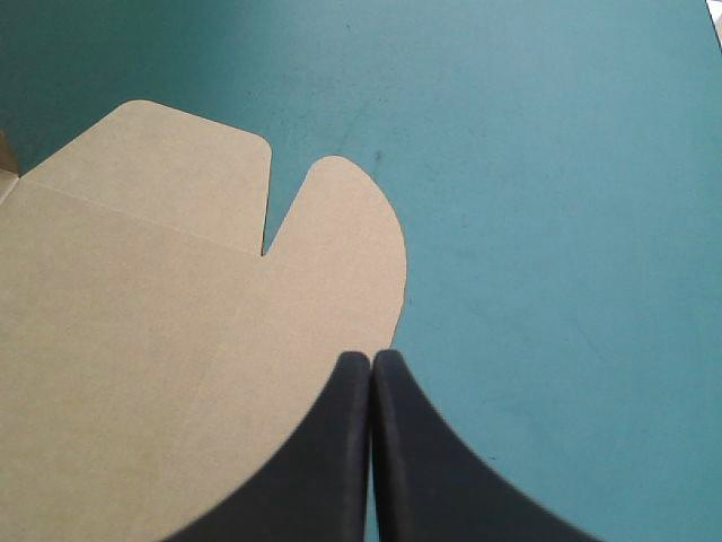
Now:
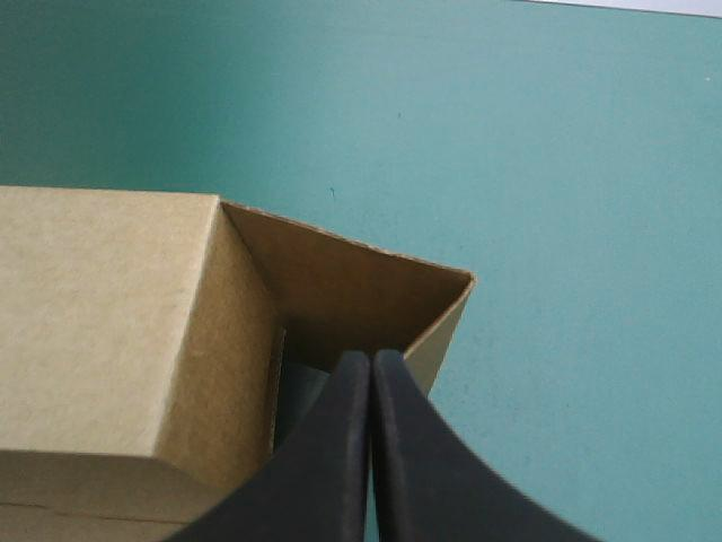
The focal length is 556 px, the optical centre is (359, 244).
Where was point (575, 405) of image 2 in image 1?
[562, 176]
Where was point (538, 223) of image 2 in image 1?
[527, 56]
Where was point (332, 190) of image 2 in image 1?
[354, 25]
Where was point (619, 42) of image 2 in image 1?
out of view
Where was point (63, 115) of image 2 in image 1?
out of view
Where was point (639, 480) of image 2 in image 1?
[615, 226]
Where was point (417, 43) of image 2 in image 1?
out of view
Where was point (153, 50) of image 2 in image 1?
out of view
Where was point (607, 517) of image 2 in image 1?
[591, 249]
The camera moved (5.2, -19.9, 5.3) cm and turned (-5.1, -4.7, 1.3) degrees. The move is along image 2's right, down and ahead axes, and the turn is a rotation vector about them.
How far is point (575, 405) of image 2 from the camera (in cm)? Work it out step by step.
Same point in image 1: (562, 176)
Lens distortion: small
Corrected for the turn = (562, 176) rotated by (5.1, 4.7, -1.3) degrees = (617, 116)
Shift in y = 116 - 405 = -289 px
Pixels from centre = 116 - 244 = -128 px
Depth = (focal length * move down - pixels from centre * move ahead) / shift = (556 * (-19.9) - (-128) * 5.3) / (-289) = (-11064.4 - (-678.4)) / (-289) = -10386 / (-289) = 35.9 cm
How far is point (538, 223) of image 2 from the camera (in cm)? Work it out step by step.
Same point in image 1: (527, 56)
Lens distortion: small
Corrected for the turn = (527, 56) rotated by (5.1, 4.7, -1.3) degrees = (580, -12)
Shift in y = -12 - 223 = -235 px
Pixels from centre = -12 - 244 = -256 px
Depth = (focal length * move down - pixels from centre * move ahead) / shift = (556 * (-19.9) - (-256) * 5.3) / (-235) = (-11064.4 - (-1356.8)) / (-235) = -9707.6 / (-235) = 41.3 cm
